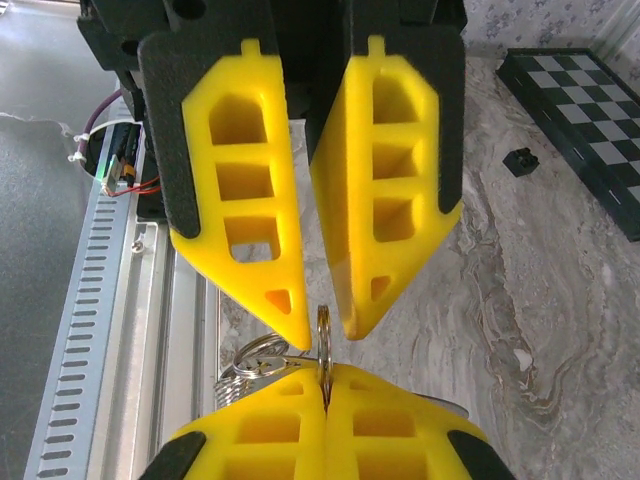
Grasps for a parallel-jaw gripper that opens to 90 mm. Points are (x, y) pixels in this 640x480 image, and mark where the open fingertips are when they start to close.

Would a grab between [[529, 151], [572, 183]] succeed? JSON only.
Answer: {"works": false, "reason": "misses"}

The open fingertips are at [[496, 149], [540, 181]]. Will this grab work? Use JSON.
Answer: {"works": true}

